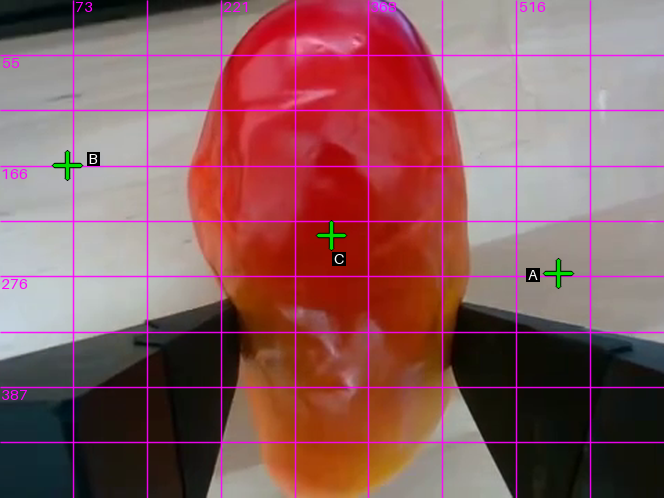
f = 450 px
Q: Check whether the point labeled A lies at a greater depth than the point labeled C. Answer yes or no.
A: Yes
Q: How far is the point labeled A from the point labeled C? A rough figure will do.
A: 9 cm
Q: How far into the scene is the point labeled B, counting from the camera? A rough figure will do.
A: 12 cm
